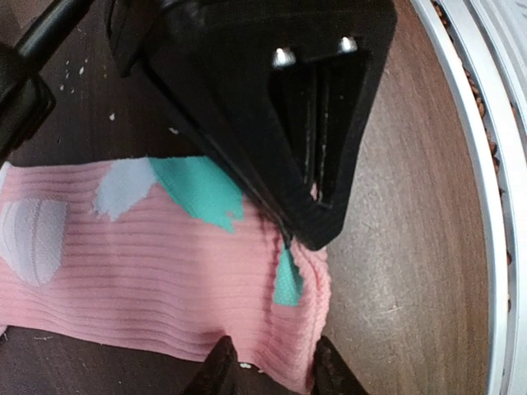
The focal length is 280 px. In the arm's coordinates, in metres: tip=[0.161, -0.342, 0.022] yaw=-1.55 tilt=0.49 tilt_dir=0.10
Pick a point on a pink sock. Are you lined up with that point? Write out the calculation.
Pink sock: pixel (134, 273)
Spot straight below the gripper: (273, 349)
Gap right in the image ≈ -0.057 m
Gap up in the image ≈ 0.025 m
Image right, in the arm's axes = (cos(yaw), sin(yaw)) = (cos(-1.55), sin(-1.55)) = (0.021, -1.000)
Image up, in the arm's axes = (-sin(yaw), cos(yaw)) = (1.000, 0.021)
Move = gap right × image right + gap up × image up = -0.057 × (0.021, -1.000) + 0.025 × (1.000, 0.021) = (0.024, 0.058) m
Goal = tip + move = (0.161, -0.342) + (0.024, 0.058) = (0.185, -0.284) m
Distance to move = √(0.024² + 0.058²) = 0.063 m
Lined up (within 0.02 m)? 0.063 ≥ 0.02, so no
